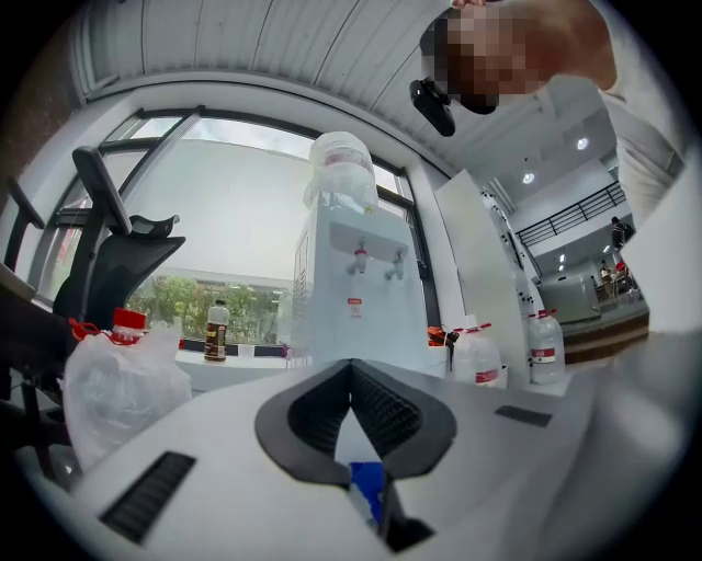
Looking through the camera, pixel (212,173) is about 0.91 m away.
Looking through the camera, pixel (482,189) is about 1.23 m away.
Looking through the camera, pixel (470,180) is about 1.15 m away.
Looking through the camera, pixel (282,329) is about 0.93 m away.
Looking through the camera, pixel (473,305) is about 1.09 m away.
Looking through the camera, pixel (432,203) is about 1.53 m away.
